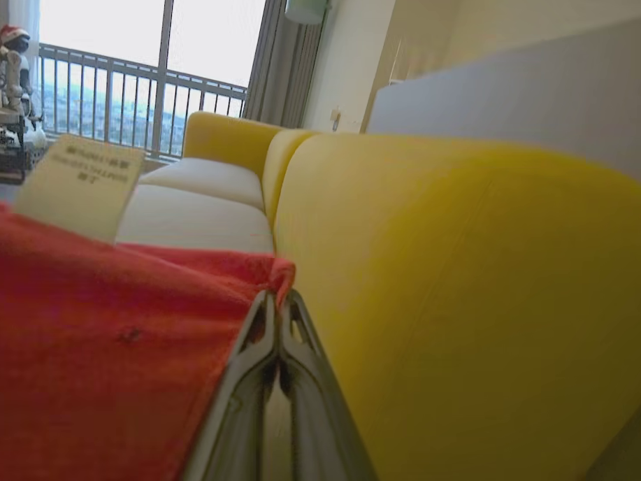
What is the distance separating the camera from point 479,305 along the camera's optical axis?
0.326 metres

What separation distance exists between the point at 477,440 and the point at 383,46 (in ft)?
5.072

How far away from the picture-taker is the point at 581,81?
0.595 m

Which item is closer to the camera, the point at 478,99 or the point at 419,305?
the point at 419,305

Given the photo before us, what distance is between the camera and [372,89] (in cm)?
159.0

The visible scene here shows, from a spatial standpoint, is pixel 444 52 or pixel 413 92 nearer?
pixel 413 92

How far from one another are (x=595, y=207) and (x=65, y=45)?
4107 mm

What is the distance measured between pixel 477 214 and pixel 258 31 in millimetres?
3382

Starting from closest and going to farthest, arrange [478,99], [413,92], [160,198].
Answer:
[478,99], [160,198], [413,92]

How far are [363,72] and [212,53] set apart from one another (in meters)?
2.153

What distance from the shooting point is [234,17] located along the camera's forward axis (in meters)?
3.202

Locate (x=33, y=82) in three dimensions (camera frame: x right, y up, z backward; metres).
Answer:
(-2.634, 1.472, -2.919)

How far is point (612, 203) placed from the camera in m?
0.315

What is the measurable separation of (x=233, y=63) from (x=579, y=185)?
3556 mm

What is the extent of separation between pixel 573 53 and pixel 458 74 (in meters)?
0.375

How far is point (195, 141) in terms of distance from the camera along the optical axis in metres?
2.467

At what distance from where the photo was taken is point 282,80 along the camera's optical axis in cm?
320.5

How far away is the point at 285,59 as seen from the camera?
3165 millimetres

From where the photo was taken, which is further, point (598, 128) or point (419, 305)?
point (598, 128)

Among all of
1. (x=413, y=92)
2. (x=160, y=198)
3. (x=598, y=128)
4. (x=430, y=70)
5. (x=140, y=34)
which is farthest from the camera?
(x=140, y=34)

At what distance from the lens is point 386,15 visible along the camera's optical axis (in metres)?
1.561

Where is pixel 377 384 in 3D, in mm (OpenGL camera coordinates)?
(62, -156, -373)

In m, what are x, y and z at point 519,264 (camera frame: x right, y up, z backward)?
(0.167, -0.021, -0.315)
